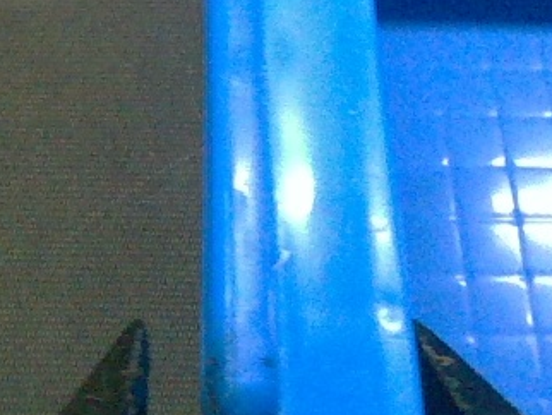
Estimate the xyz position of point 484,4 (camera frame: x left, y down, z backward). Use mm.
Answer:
(-87, -85, -295)

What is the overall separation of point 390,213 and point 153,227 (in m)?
0.181

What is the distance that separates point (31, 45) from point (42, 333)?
119mm

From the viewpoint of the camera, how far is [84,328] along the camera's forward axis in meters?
0.238

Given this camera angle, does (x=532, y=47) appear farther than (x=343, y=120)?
Yes

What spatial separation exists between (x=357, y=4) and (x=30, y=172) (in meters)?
0.195

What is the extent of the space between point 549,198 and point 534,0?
0.089 m

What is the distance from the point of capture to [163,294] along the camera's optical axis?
245 mm

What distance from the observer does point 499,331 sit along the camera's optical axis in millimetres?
247

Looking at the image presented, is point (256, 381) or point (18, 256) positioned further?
point (18, 256)

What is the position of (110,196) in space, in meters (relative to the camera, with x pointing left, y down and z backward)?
(0.062, -0.004, -0.253)

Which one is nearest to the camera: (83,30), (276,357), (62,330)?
(276,357)

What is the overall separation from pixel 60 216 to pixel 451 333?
144mm

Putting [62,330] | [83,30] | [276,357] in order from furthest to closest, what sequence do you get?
[83,30] → [62,330] → [276,357]

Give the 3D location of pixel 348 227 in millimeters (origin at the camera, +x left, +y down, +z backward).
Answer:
(-8, 2, -78)

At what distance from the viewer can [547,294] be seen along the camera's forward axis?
10.02 inches

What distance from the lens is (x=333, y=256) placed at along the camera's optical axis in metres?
0.077

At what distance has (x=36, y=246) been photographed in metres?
0.244

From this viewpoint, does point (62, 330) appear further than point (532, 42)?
No

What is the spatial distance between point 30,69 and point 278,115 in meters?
0.216

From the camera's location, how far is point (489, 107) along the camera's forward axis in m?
0.280

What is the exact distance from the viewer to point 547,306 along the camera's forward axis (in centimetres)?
25.3

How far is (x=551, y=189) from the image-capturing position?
0.270 meters
